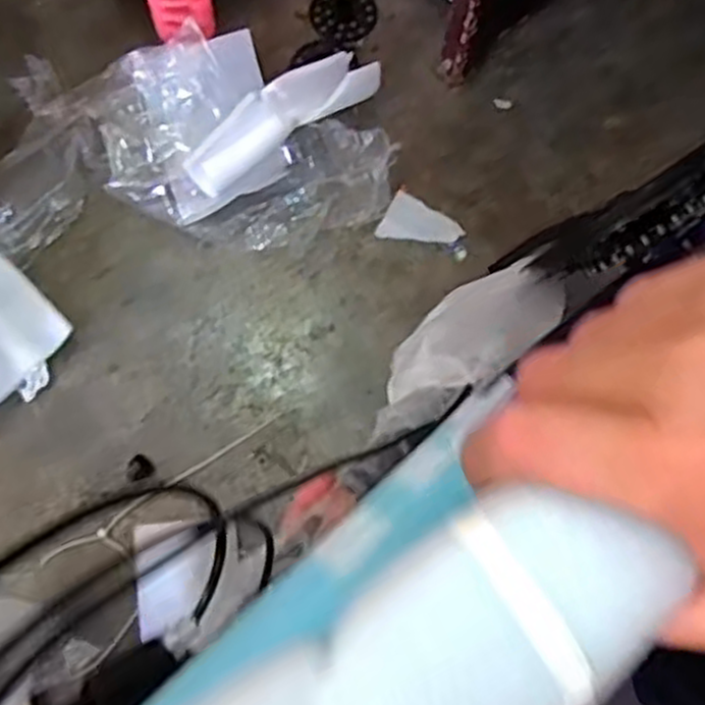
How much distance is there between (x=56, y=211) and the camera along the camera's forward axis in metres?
0.80

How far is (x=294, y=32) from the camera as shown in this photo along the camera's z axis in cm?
89.1

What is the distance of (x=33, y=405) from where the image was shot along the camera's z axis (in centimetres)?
76.4

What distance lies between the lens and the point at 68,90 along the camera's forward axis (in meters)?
0.86

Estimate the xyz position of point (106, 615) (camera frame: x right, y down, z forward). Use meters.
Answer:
(-0.215, 0.229, 0.718)

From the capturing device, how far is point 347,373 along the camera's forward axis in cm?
80.5

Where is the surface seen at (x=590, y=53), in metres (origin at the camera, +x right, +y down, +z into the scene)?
(0.267, -0.336, 0.896)

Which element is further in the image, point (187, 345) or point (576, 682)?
point (187, 345)

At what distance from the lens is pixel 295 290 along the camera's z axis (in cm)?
80.9

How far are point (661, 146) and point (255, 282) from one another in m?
0.47

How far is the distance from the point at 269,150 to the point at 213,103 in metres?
0.10

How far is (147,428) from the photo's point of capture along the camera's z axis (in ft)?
2.52

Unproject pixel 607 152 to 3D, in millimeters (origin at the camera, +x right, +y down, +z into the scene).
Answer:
(276, -217, 870)

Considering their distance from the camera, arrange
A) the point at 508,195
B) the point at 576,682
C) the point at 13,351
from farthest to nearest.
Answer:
the point at 508,195
the point at 13,351
the point at 576,682

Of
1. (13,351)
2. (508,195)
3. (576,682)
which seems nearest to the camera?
(576,682)

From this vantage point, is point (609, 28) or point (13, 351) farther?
point (609, 28)

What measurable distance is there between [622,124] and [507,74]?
0.14 m

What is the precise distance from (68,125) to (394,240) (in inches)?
13.97

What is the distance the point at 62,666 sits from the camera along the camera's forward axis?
0.68 meters

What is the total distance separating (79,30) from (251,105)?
264 millimetres

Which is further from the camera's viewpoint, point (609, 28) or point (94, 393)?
point (609, 28)

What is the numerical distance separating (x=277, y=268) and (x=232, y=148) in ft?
0.43

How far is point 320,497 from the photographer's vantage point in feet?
1.50
